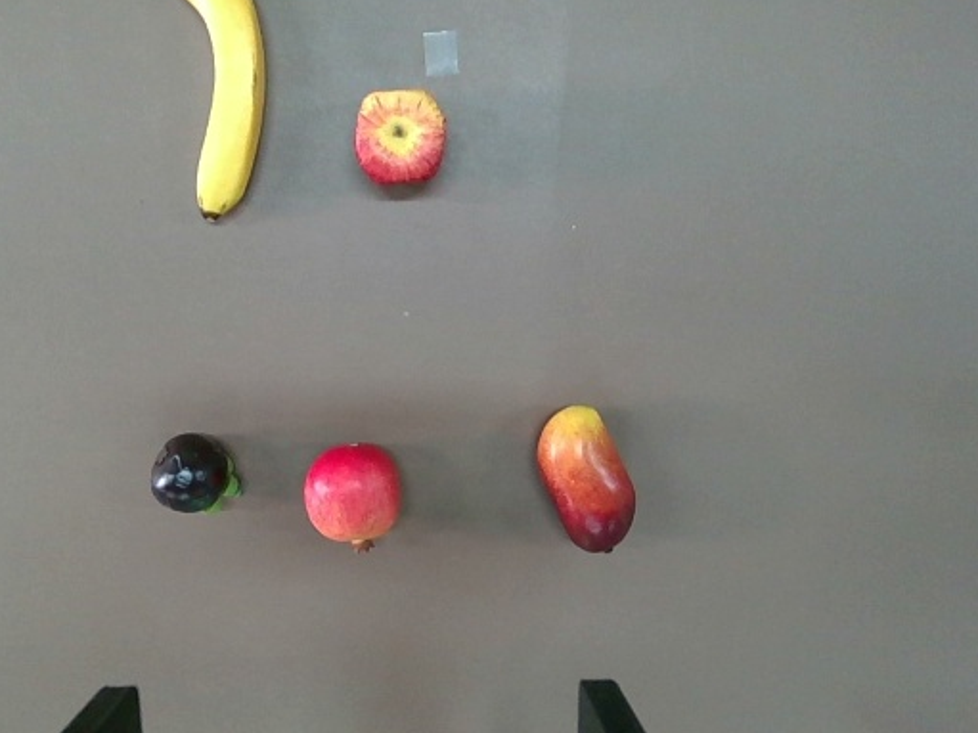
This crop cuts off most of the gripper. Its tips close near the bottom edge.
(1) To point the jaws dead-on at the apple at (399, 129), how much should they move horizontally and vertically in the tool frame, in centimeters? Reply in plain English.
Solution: Aligning the claw with the apple at (399, 129) in the gripper frame takes 0.1 centimeters to the right and 22.9 centimeters up.
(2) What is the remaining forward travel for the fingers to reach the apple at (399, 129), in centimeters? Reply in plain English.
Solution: Only counting the approach direction, the apple at (399, 129) is forward of the fingertip plane by 36.1 centimeters.
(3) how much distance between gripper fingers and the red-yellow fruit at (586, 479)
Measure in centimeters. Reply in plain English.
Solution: Measured from the fingertips, the red-yellow fruit at (586, 479) is 42.7 centimeters away.
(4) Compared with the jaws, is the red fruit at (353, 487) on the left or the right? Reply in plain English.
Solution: Relative to the gripper, the red fruit at (353, 487) is on the left.
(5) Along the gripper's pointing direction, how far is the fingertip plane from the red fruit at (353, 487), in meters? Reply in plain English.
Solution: Only counting the approach direction, the red fruit at (353, 487) is forward of the fingertip plane by 0.394 meters.
